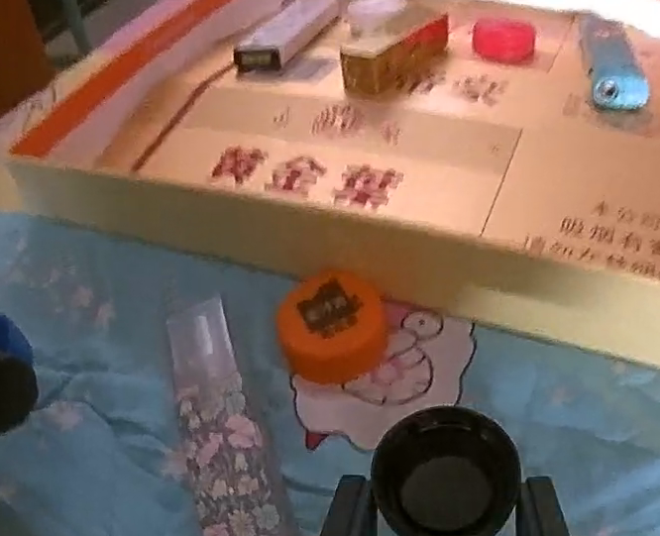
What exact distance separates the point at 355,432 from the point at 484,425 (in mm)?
42

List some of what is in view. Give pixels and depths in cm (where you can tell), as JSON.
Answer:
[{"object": "clear floral box", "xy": [230, 441]}, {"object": "blue cap", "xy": [2, 336], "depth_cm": 14.3}, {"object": "shallow cardboard tray", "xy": [562, 276], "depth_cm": 14.1}, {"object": "orange cap", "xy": [331, 324], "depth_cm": 16.4}, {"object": "black cap", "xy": [445, 478], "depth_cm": 11.8}]

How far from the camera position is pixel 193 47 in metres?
0.312

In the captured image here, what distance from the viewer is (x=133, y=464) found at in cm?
15.7

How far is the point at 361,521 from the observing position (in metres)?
0.102

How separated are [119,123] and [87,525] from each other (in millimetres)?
190

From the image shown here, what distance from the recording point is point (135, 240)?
0.220 metres

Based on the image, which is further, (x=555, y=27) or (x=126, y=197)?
(x=555, y=27)

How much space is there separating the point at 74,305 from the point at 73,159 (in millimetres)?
86

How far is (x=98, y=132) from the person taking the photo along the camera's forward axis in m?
0.268

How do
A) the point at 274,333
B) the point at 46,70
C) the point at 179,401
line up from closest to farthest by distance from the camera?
the point at 179,401
the point at 274,333
the point at 46,70

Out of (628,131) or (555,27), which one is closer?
(628,131)

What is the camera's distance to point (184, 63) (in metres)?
0.306

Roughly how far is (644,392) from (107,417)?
15.1 cm

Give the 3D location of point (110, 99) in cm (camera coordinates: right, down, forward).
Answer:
(-10.6, -8.0, 27.1)

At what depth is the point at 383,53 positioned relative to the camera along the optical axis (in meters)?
0.244

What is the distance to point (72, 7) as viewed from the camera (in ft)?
4.808

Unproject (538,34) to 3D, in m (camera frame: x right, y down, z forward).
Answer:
(0.099, -0.120, 0.280)
